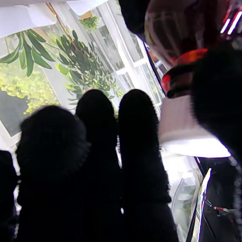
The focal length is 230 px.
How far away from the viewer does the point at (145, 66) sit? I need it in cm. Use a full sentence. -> Measured from the camera, the point at (145, 66) is 126.2 cm away.
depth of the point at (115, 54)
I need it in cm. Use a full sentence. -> From the lens, the point at (115, 54) is about 108.9 cm away.
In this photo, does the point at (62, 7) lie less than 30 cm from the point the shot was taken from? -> No.
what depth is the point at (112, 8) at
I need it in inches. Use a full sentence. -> The point at (112, 8) has a depth from the camera of 44.4 in.
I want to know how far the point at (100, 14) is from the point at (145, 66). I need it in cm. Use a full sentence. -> The vector from the point at (100, 14) to the point at (145, 66) has a length of 35.5 cm.
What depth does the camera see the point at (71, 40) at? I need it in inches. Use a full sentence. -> From the lens, the point at (71, 40) is about 30.7 in away.
